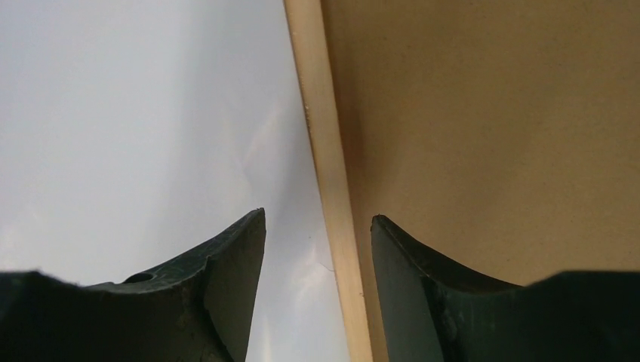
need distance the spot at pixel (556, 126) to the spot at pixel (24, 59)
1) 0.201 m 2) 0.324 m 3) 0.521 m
2
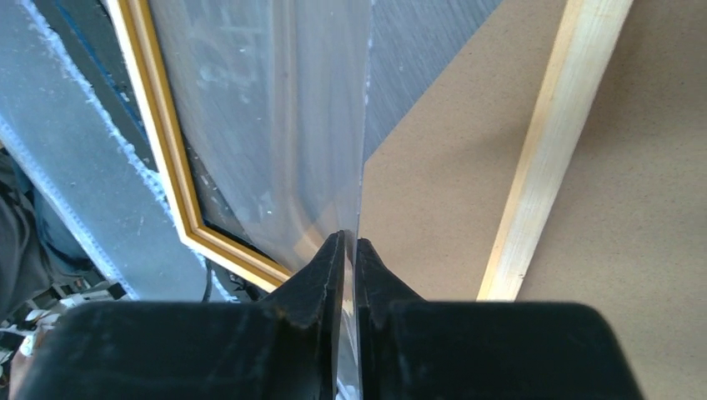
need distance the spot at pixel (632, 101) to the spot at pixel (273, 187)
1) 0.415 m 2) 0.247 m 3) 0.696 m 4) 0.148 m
2
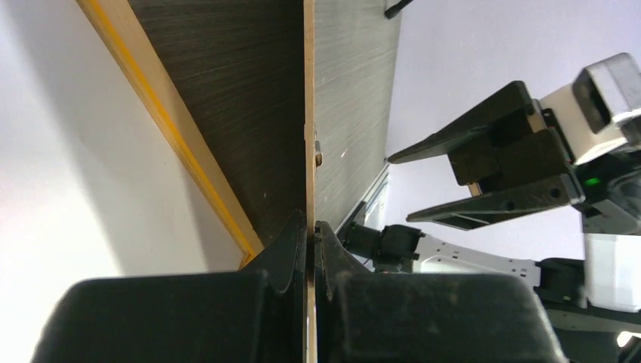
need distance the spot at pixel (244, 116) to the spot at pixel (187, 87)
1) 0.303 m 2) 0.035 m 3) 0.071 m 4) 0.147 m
3
